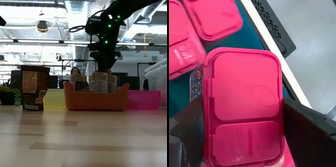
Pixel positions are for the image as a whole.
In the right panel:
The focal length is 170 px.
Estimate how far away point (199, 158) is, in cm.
8.7
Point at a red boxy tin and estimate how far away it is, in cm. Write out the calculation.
Position in the image: (244, 83)
Edges: (203, 108), (282, 106)
Apparent size = sqrt((282 - 203)**2 + (108 - 106)**2) = 79 px
Actual size ~ 4.3 cm
Distance = focal length * actual size / apparent size = 170 * 4.3 / 79 = 9.3 cm
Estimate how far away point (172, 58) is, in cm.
15.2
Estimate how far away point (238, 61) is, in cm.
9.3
